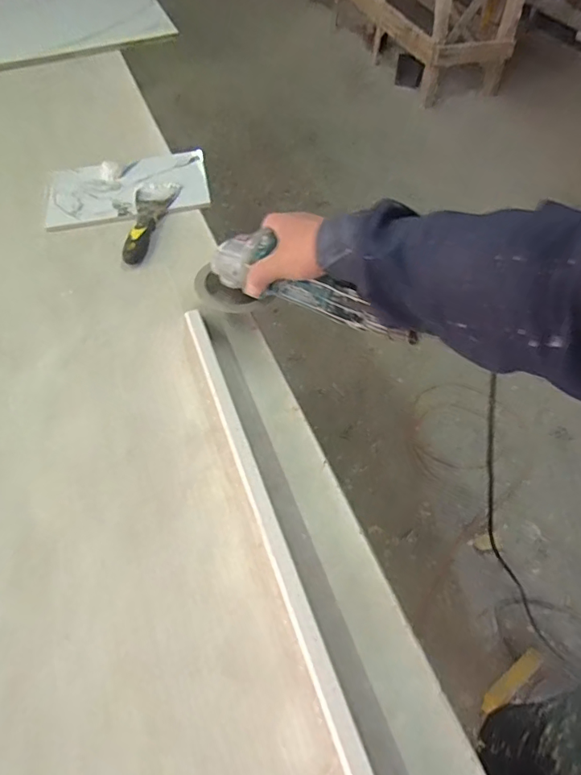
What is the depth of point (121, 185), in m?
0.807
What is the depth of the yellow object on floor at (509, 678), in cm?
110.9
